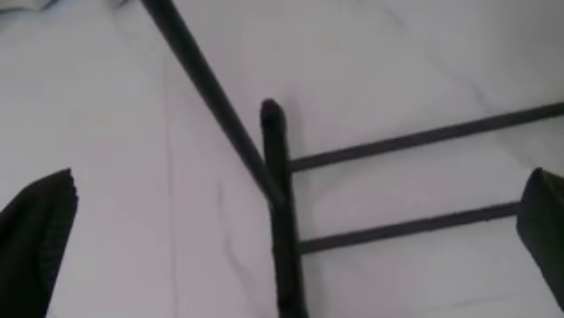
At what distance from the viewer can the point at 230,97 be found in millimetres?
1025

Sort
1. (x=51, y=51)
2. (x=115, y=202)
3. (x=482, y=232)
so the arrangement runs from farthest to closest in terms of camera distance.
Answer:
(x=51, y=51) → (x=115, y=202) → (x=482, y=232)

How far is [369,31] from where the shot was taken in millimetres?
1037

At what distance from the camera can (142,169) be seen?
1.00m

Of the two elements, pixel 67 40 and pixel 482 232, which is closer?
pixel 482 232

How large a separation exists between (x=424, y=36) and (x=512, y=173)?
289 mm

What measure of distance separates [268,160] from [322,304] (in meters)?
0.24

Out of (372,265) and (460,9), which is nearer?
(372,265)

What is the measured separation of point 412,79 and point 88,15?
69.6 cm

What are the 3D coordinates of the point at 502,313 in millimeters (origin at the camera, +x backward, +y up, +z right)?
(-754, -201, 284)

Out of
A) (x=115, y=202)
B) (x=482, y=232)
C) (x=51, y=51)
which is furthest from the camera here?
(x=51, y=51)

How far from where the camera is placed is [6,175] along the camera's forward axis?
1.07 m

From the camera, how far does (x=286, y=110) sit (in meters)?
1.00

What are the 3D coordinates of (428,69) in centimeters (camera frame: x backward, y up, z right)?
(-97.1, 14.4, 23.6)

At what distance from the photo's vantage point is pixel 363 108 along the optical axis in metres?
0.96

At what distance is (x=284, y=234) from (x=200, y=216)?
0.536 ft

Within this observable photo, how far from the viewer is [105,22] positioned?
1.21 m

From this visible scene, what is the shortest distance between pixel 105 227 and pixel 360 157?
0.44 meters

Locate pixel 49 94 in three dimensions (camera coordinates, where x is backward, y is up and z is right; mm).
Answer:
(-1150, 129, -464)

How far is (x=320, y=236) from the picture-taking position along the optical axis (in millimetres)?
866

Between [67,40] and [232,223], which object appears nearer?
[232,223]

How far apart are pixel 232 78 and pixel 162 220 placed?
0.29 m

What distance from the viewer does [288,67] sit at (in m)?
1.04
